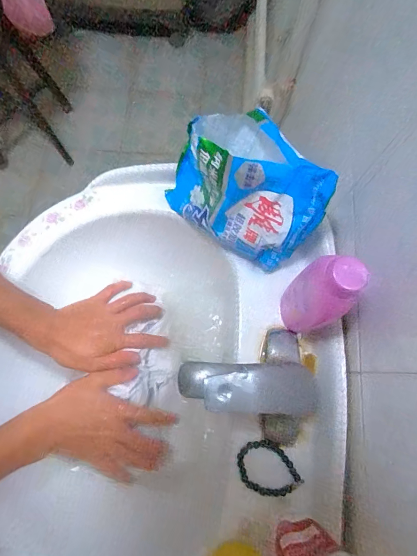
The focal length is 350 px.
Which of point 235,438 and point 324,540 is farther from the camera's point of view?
point 235,438

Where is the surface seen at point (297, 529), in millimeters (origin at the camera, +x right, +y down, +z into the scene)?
(79, 226, 316)

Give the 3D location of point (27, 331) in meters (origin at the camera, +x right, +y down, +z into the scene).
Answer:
(-0.212, 0.063, 0.414)

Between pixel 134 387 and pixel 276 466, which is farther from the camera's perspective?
pixel 134 387

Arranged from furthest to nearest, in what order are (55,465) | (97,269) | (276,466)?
(97,269)
(55,465)
(276,466)

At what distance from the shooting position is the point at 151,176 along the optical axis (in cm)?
48.1

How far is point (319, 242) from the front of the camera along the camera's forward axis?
0.434 meters

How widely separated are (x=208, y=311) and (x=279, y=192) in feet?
0.787

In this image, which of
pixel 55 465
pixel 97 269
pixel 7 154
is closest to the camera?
pixel 55 465

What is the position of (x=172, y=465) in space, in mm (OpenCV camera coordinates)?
(-48, 253, 475)

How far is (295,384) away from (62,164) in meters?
1.371

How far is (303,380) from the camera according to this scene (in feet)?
1.308

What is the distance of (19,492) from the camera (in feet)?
1.394

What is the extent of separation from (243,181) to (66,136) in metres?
1.287

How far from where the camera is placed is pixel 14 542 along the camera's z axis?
0.388m

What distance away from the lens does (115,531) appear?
0.418m

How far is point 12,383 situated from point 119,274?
0.673 ft

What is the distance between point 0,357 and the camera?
46.2 centimetres

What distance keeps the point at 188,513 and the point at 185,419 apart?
0.113 metres

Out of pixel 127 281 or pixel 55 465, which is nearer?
pixel 55 465

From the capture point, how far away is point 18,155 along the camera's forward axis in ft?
4.526

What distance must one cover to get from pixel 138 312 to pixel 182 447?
0.197m

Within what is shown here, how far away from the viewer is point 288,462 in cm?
38.8
